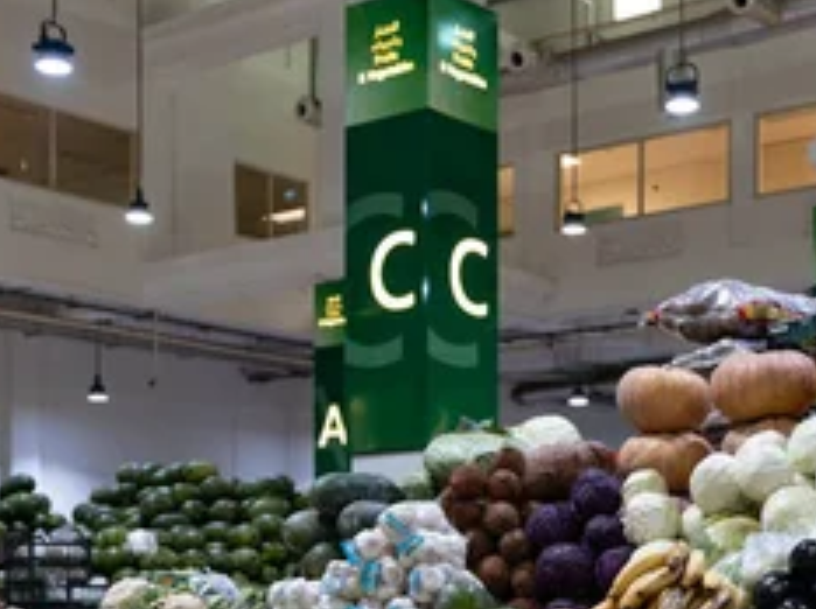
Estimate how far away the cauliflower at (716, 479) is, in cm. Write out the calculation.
Opposite edges: (716, 452), (716, 515)
True span: about 20.3 cm
Span in the image = 515 - 452 = 63 px
Focal length: about 1530 px
Depth = focal length * true span / span in the image = 1530 * 20.3 / 63 = 493.0 cm
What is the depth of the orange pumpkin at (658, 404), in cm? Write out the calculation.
Opposite edges: (615, 399), (711, 399)
True span: about 34.9 cm
Span in the image = 711 - 615 = 96 px
Depth = focal length * true span / span in the image = 1530 * 34.9 / 96 = 556.2 cm
